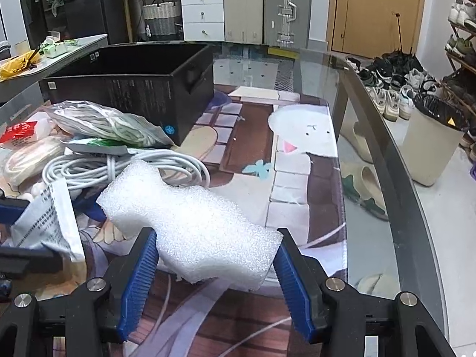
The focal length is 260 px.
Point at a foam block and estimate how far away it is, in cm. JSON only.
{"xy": [206, 237], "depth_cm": 10.6}
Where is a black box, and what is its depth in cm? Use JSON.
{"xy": [165, 83], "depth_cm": 21.8}
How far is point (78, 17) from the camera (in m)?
1.954
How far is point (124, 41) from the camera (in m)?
2.201
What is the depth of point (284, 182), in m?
0.217
